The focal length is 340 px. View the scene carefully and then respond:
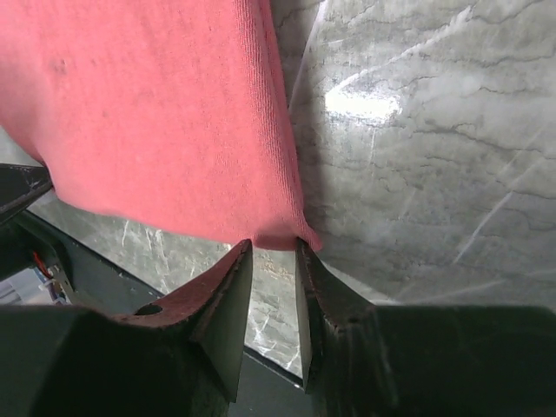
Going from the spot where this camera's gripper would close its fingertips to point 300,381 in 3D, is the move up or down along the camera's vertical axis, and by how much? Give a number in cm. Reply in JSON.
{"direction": "down", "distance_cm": 9.0}

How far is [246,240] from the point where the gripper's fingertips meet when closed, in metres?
0.013

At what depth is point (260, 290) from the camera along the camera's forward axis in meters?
0.191

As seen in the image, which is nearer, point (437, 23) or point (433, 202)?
point (437, 23)

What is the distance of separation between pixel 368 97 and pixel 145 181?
126mm

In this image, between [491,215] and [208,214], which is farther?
[208,214]

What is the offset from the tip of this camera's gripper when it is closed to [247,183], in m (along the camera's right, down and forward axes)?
(-0.010, -0.028, -0.011)

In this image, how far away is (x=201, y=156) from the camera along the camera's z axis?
14.7cm

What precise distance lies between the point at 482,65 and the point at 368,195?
53mm

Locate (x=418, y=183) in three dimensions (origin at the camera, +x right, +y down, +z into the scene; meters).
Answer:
(0.043, -0.007, 0.111)

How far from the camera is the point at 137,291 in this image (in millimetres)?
297

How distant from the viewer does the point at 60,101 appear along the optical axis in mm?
200

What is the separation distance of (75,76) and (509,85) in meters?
0.195

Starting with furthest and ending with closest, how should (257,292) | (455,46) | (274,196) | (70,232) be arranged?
(70,232)
(257,292)
(274,196)
(455,46)

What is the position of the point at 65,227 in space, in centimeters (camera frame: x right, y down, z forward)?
(-22.1, 2.1, 34.0)

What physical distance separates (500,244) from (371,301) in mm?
58

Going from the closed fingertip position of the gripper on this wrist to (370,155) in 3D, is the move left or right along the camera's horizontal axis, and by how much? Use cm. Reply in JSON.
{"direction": "right", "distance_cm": 3.4}

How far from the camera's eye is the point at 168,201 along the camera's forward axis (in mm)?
176

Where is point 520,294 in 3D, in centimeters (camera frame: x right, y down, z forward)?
(7.5, 2.8, 10.7)

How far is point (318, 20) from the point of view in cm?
10.6

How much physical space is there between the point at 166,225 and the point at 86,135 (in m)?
0.073

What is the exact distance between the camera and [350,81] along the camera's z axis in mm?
109

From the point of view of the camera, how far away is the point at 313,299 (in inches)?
3.30

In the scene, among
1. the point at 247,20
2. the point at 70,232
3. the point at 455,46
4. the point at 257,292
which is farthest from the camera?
the point at 70,232

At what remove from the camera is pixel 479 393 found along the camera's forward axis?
0.029 metres

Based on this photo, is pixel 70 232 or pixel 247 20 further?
pixel 70 232
